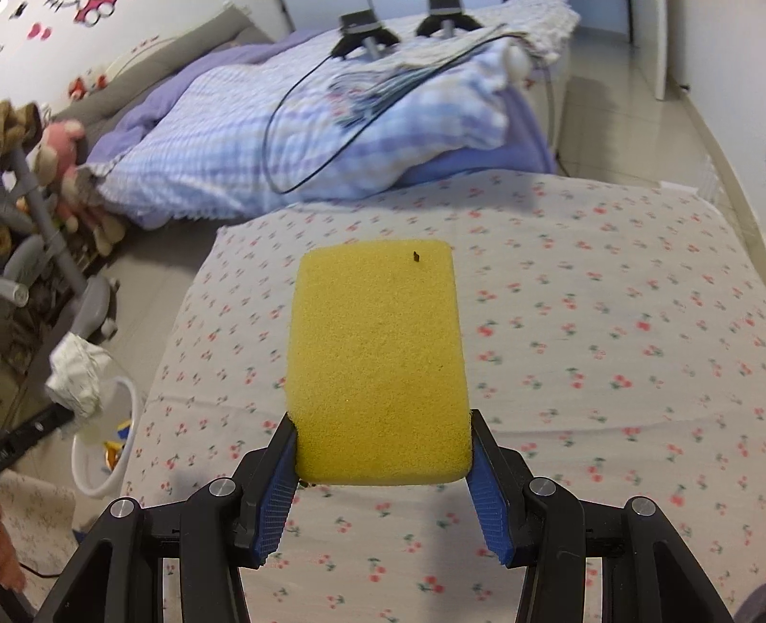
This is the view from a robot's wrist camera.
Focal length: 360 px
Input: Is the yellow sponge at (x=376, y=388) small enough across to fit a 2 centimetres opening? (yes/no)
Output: No.
